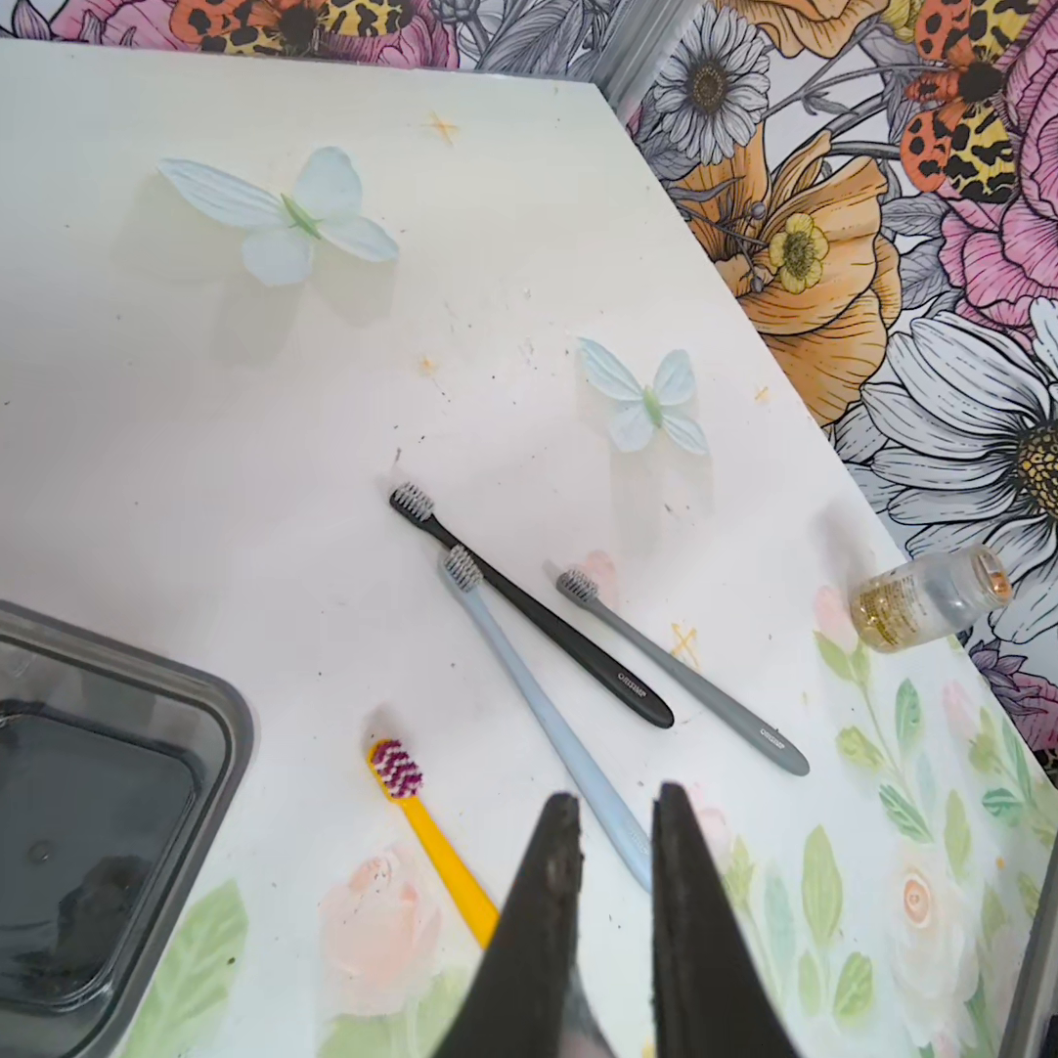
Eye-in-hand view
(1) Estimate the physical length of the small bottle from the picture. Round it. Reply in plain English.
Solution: around 4 inches
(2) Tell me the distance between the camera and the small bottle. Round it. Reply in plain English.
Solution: Around 17 inches.
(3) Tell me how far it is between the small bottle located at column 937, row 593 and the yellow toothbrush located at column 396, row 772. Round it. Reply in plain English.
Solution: 14 inches or so.
